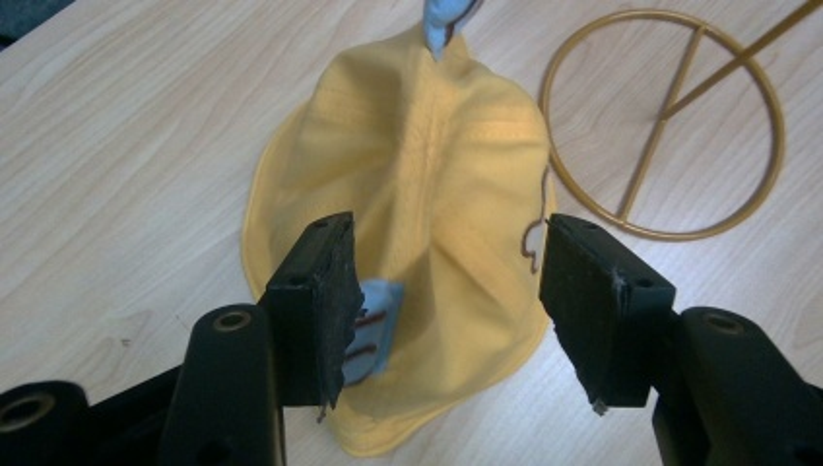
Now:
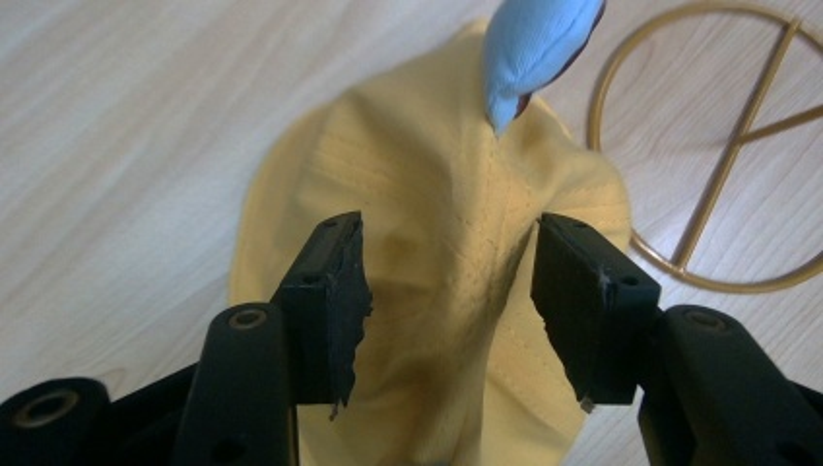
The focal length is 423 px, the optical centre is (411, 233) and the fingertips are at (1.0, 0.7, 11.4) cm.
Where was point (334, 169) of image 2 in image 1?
[327, 111]
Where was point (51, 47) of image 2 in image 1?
[102, 55]
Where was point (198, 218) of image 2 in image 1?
[217, 186]
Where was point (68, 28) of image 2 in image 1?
[117, 39]
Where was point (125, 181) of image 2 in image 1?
[157, 157]
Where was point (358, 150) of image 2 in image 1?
[345, 96]
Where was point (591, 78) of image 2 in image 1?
[539, 71]
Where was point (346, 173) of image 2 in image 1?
[335, 112]
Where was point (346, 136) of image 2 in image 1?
[336, 88]
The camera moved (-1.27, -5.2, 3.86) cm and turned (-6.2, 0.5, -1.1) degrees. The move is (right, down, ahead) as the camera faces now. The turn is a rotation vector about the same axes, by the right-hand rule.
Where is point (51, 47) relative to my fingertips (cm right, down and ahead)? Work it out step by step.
Match in image 1: (102, 55)
Lens distortion: small
Without the rotation = (102, 55) rotated by (6.2, -0.5, 1.1) degrees = (83, -10)
Disparity in y = -10 - 47 = -57 px
Pixels from centre = -10 - 233 = -243 px
Depth = (focal length × move down - pixels from centre × move ahead) / disparity = (423 × (-5.2) - (-243) × 3.86) / (-57) = (-2199.6 - (-937.98)) / (-57) = -1261.62 / (-57) = 22.1 cm
Right of the camera ≈ -19.0 cm
Down from the camera ≈ -9.8 cm
Offset = (right, down, depth) - fingertips = (-19.0, -9.8, 22.1) - (1.0, 0.7, 11.4) = (-20.0, -10.5, 10.7) cm
Between the fingers? no
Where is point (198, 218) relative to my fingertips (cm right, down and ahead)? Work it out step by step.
Match in image 1: (217, 186)
Lens distortion: small
Without the rotation = (217, 186) rotated by (6.2, -0.5, 1.1) degrees = (210, 135)
Disparity in y = 135 - 218 = -83 px
Pixels from centre = 135 - 233 = -98 px
Depth = (focal length × move down - pixels from centre × move ahead) / disparity = (423 × (-5.2) - (-98) × 3.86) / (-83) = (-2199.6 - (-378.28)) / (-83) = -1821.32 / (-83) = 21.9 cm
Right of the camera = (x - centre x) × depth / focal length = (198 - 411) × 21.9 / 423 = -11.0 cm
Down from the camera = (y - centre y) × depth / focal length = (218 - 233) × 21.9 / 423 = -0.8 cm
Offset = (right, down, depth) - fingertips = (-11.0, -0.8, 21.9) - (1.0, 0.7, 11.4) = (-12.0, -1.5, 10.5) cm
Between the fingers? no
